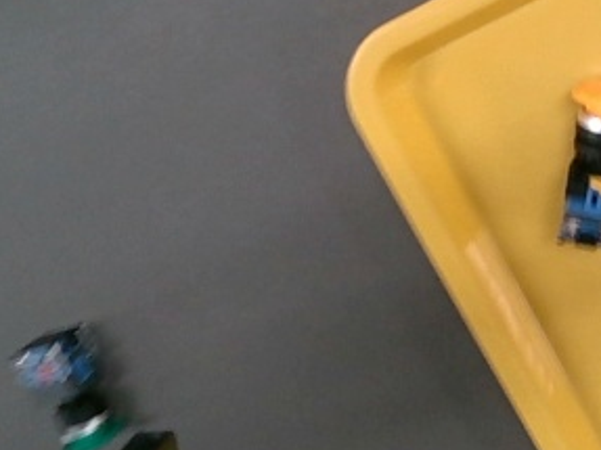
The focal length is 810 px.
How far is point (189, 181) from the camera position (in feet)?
1.63

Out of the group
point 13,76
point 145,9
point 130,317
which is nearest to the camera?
point 145,9

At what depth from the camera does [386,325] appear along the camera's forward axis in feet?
1.60

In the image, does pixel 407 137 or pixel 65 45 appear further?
pixel 65 45

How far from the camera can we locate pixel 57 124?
0.52 metres

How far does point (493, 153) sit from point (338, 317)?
0.472 ft

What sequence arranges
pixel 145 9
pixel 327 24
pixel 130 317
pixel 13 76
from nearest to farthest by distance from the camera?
pixel 327 24
pixel 145 9
pixel 13 76
pixel 130 317

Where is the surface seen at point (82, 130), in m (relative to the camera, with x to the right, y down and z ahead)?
(-0.126, -0.057, 0.510)

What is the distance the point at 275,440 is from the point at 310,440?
25 mm

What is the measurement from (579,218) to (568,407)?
0.13 m

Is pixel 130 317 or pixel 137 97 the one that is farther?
pixel 130 317

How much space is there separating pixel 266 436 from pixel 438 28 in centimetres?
30.4

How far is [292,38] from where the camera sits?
439 millimetres

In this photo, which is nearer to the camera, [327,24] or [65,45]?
[327,24]

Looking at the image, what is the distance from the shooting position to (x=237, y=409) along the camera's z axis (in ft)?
1.82

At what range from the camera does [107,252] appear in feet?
1.77

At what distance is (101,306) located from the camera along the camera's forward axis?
559 millimetres

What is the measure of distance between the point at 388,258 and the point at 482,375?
0.300ft

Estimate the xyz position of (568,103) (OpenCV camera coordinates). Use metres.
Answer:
(0.136, -0.062, 0.396)

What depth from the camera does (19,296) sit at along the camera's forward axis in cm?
57.9

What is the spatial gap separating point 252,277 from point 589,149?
22.7 cm

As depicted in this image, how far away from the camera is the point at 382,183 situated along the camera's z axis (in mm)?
453

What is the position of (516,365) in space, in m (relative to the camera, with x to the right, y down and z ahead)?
(0.117, 0.077, 0.432)
